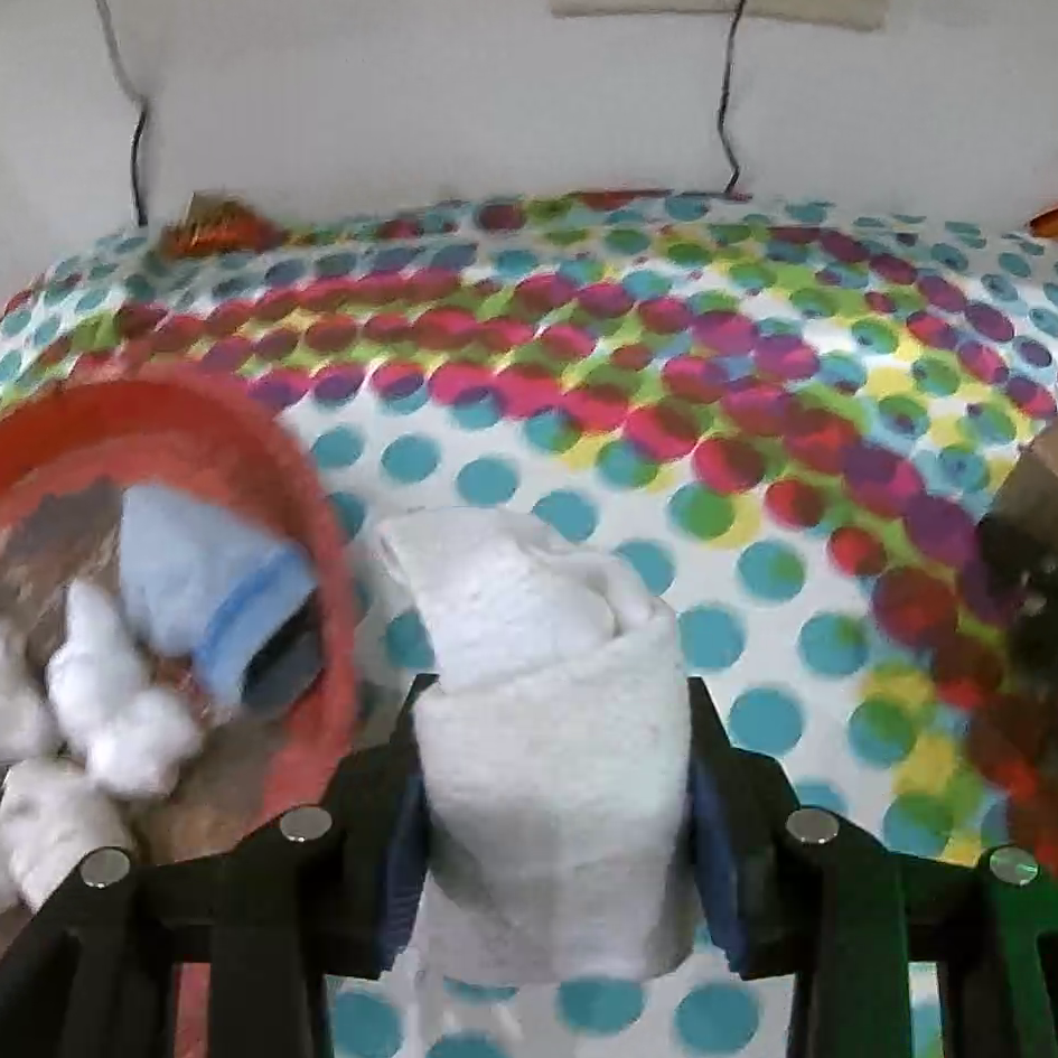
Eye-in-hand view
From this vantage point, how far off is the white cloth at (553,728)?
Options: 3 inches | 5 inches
3 inches
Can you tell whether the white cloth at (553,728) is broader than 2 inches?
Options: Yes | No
No
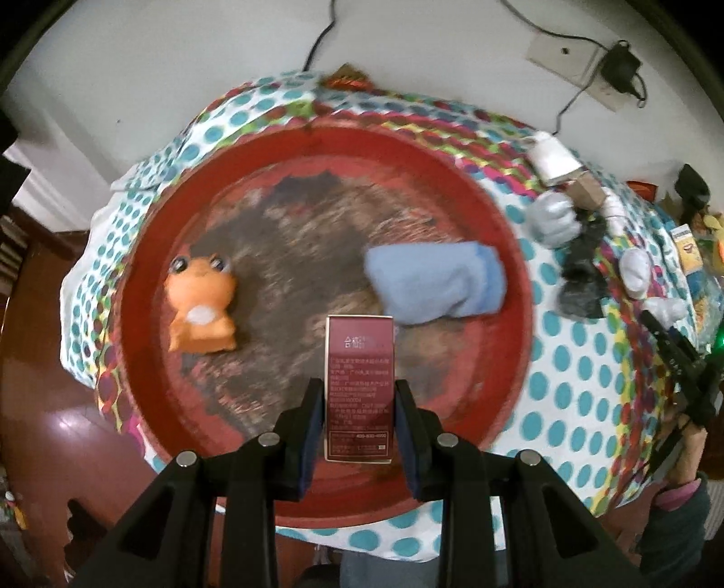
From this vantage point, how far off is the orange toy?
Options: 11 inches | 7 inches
7 inches
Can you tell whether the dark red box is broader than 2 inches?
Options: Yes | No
No
